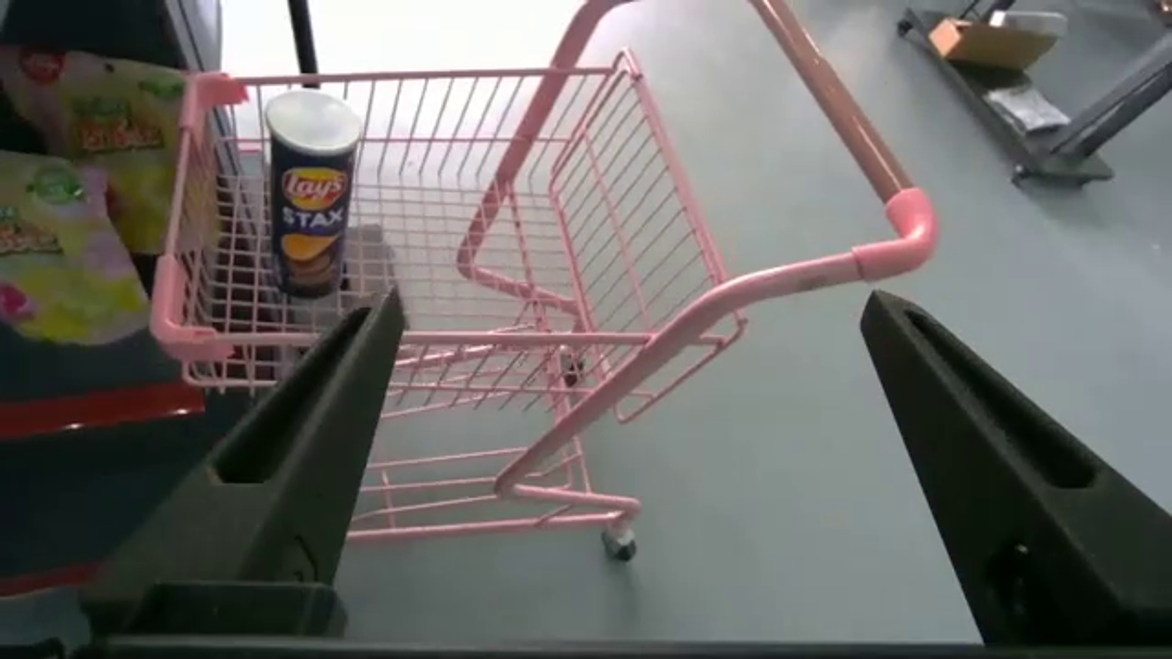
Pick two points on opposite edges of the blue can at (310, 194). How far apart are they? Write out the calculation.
Physical size ≈ 6.2 cm
Edges: (270, 194), (350, 194)
Size in pixels = 350 - 270 = 80 px
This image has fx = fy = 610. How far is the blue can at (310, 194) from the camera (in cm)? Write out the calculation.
Distance from the camera = focal length · physical size / size in pixels = 610 · 6.2 / 80 = 47.3 cm
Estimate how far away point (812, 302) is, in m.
1.697
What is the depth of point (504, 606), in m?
1.102
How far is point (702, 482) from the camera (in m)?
1.341
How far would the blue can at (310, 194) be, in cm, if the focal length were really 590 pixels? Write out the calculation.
Distance from the camera = focal length · physical size / size in pixels = 590 · 6.2 / 80 = 45.7 cm
